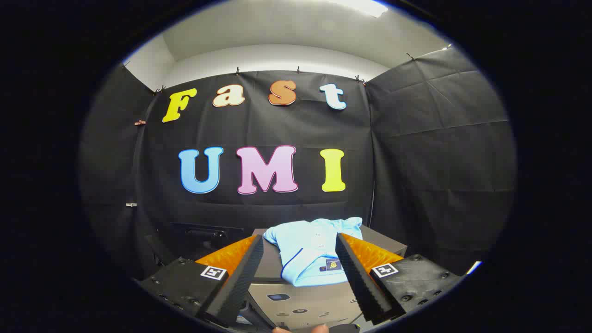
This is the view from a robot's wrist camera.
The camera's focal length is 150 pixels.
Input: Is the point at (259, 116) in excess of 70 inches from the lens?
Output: No
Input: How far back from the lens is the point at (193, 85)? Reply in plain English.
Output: That's 31.9 inches.
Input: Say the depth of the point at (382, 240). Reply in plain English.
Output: It's 13.4 inches away.
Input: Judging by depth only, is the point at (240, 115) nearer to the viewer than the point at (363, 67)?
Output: Yes
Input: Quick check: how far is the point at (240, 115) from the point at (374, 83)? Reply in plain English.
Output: Close to 41.2 inches.
